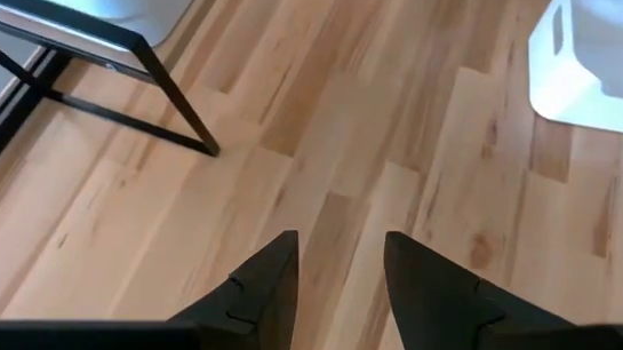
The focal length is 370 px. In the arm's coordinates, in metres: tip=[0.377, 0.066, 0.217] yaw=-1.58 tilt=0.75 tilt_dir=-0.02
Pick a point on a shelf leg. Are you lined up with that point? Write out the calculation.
Shelf leg: pixel (175, 100)
Spot straight below the gripper: (324, 310)
Offset right in the picture ≈ -0.108 m
Offset up in the picture ≈ 0.133 m
Picture right, in the arm's axes = (cos(yaw), sin(yaw)) = (cos(-1.58), sin(-1.58)) = (-0.009, -1.000)
Picture up, in the arm's axes = (-sin(yaw), cos(yaw)) = (1.000, -0.009)
Move = offset right × picture right + offset up × picture up = -0.108 × (-0.009, -1.000) + 0.133 × (1.000, -0.009) = (0.134, 0.107) m
Target = tip + move = (0.377, 0.066) + (0.134, 0.107) = (0.511, 0.173) m
Length of the move = √(0.134² + 0.107²) = 0.171 m
Lined up (within 0.02 m)? 0.171 ≥ 0.02, so no
